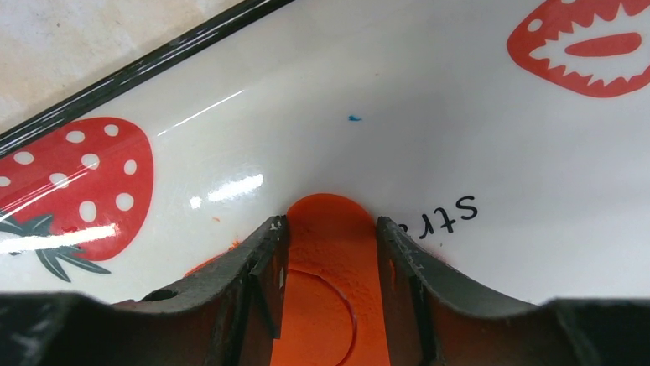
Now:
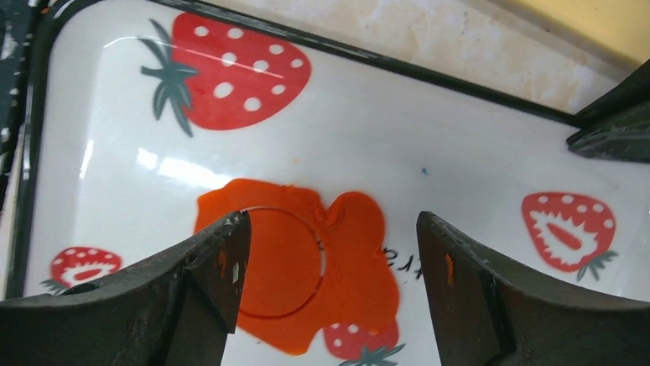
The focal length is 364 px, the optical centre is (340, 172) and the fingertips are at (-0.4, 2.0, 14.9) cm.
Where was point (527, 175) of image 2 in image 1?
[491, 11]
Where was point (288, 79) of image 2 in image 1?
[126, 150]
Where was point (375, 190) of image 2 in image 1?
[319, 181]
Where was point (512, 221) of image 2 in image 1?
[516, 85]
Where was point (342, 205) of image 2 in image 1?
[299, 225]
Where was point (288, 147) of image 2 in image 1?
[198, 212]
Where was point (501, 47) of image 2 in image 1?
out of view
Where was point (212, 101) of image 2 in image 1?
[90, 228]
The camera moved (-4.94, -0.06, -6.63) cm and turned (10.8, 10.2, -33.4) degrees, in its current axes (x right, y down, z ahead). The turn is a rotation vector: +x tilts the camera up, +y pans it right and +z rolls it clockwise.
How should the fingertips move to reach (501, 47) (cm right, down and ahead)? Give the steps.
Match in image 1: out of view, so can't triangulate
Depth by eye ≈ 19.2 cm
Right of the camera ≈ 8.6 cm
Down from the camera ≈ -6.7 cm
From the fingertips = (right, down, depth) - fingertips = (8.6, -6.7, 19.2) - (-0.4, 2.0, 14.9) = (9.0, -8.7, 4.3) cm
Between the fingers? no
